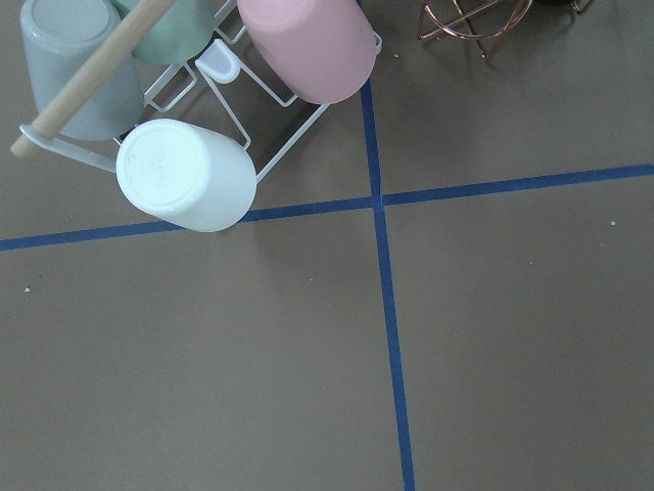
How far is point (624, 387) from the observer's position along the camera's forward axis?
0.407 meters

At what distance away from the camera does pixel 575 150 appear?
411 millimetres

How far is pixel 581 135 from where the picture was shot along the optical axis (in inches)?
16.16

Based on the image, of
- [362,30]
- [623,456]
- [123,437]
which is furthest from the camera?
[123,437]

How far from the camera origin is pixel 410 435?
425mm

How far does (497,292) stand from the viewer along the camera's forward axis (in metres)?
0.418

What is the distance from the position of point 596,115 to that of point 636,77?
46 millimetres

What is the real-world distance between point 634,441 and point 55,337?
1.752ft

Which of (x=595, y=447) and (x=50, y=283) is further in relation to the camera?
(x=50, y=283)

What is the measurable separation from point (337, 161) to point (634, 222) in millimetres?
261

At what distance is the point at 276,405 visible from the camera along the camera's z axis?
43.6cm

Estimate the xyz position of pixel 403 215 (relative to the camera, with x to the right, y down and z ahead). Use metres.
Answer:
(0.068, -0.030, 0.426)

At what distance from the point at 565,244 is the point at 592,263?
0.089 ft

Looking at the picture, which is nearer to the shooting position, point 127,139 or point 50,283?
point 127,139

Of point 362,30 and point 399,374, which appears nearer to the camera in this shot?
point 362,30

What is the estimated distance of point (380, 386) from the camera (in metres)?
0.427

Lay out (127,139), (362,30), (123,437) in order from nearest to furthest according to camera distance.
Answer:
(127,139) → (362,30) → (123,437)

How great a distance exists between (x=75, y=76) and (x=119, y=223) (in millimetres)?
204

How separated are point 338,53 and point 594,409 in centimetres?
36.2

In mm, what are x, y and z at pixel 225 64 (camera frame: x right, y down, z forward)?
(-60, -107, 278)

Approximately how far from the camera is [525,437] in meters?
0.415

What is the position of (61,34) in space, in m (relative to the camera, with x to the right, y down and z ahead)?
(-0.161, -0.130, 0.288)

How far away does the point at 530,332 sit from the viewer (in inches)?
16.33
